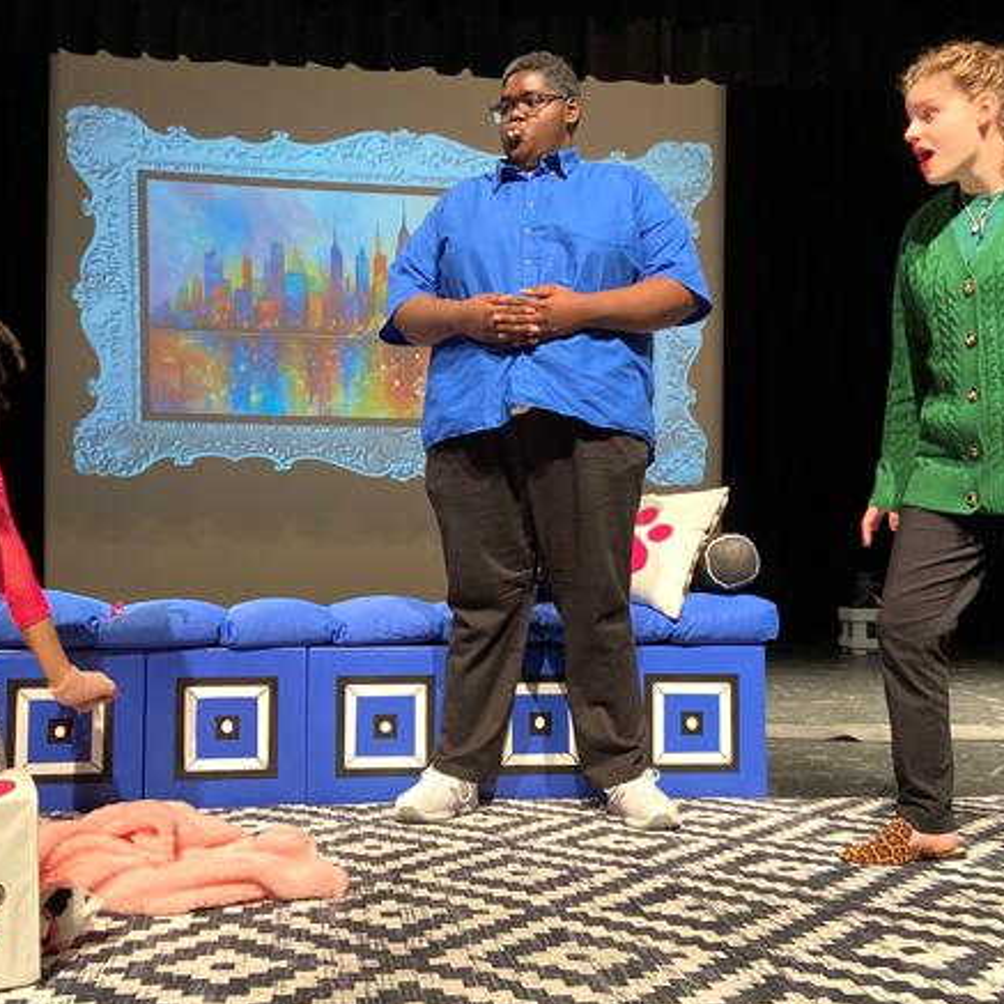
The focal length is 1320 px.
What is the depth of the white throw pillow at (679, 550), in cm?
284.4
